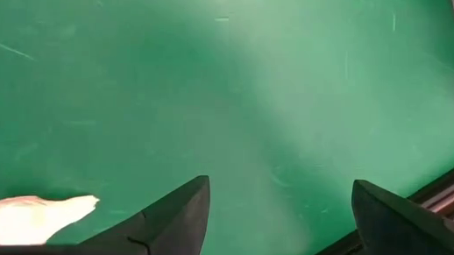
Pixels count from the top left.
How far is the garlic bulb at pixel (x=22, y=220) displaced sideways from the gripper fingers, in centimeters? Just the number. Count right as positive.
-16.8
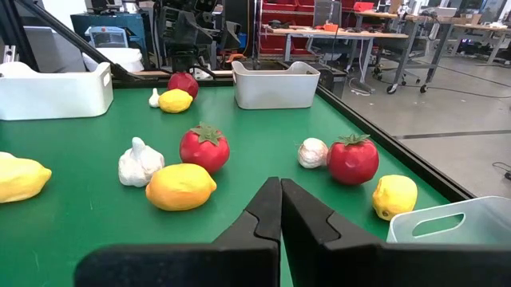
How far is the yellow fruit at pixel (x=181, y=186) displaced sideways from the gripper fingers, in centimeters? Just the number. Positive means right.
-9.3
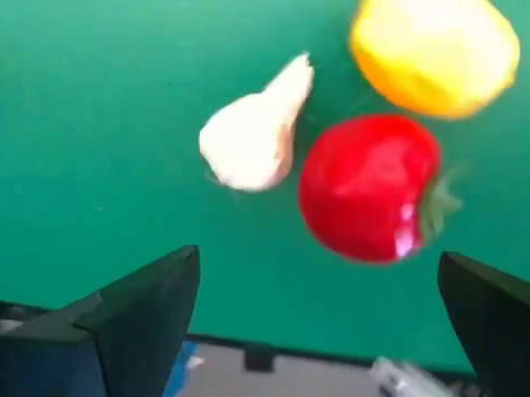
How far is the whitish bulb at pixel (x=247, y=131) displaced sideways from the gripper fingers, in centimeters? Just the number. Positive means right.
-2.9
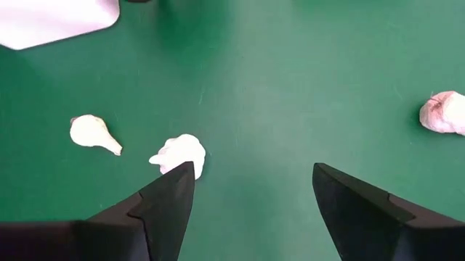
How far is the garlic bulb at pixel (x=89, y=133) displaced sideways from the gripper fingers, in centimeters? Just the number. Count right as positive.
-18.6
